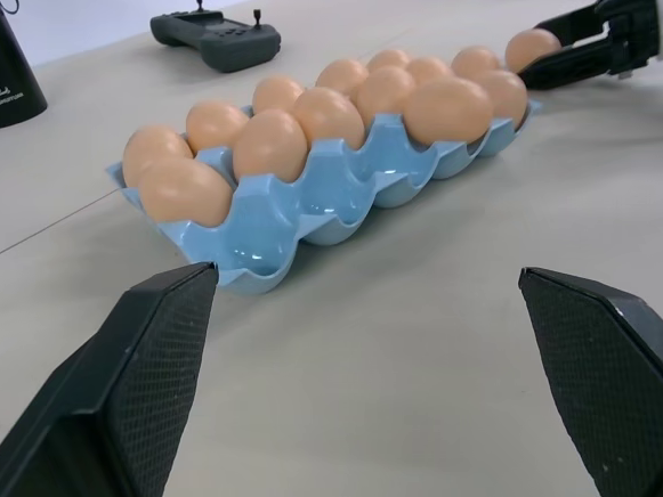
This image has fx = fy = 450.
> Say how far the surface at column 639, row 376 is from the surface at column 64, row 279. Give it in inches. Answer in JSON.
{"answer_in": 9.5}
> Say how far the surface at column 411, row 120 is from the surface at column 346, row 315. Give it in inches. Answer in JSON.
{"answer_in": 4.7}
> Say how far the surface at column 199, row 358 is from the surface at column 252, row 283. Give it in inches. Answer in JSON.
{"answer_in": 3.7}
> nearer the camera? the surface at column 411, row 120 or the surface at column 639, row 376
Answer in JSON.
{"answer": "surface at column 639, row 376"}
> Along the viewing direction, how far away is the surface at column 199, row 358 in inches? Answer in JSON.
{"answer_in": 3.6}
> camera to the surface at column 346, row 315 distance pls
Give it in inches. Answer in JSON.
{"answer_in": 7.3}
> quick q: the surface at column 252, row 283 farther from cam than the surface at column 64, row 279? Answer in JSON.
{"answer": false}
> Find the distance between the surface at column 102, row 250 and the camera. Give it in inches. Answer in JSON.
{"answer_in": 9.5}
